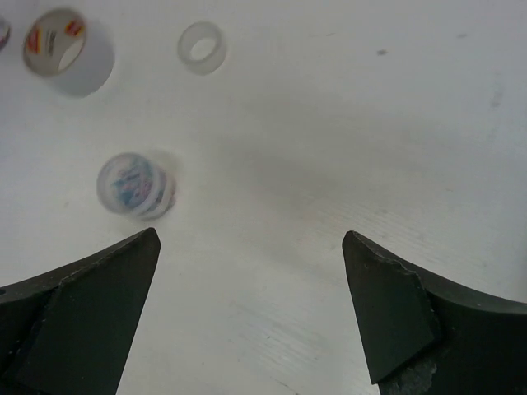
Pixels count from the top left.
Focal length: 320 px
Question: Say whether the arm needs to shift left or right to align with the tape roll near (74, 70). Use a full sentence.
Answer: Compared with the jaws, the tape roll near (74, 70) is off to the left.

Question: Forward distance along the approach axis, fingertips to the tape roll near (74, 70), in inches? Use a full sentence.
Answer: The axial distance from the jaws to the tape roll near (74, 70) is 9.7 inches.

